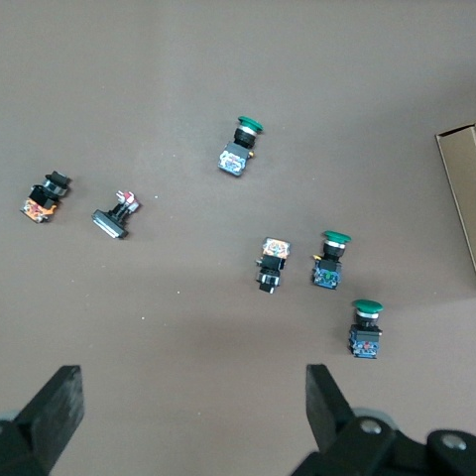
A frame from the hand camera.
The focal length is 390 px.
Please say whether the green push buttons at pixel [331, 261] lies to the right of the robot's hand.
[A] No
[B] Yes
Answer: [B] Yes
The green push buttons at pixel [331, 261] — how far ahead of the fingertips along the approach axis?
[A] 561 millimetres
[B] 370 millimetres
[C] 244 millimetres
Answer: [B] 370 millimetres
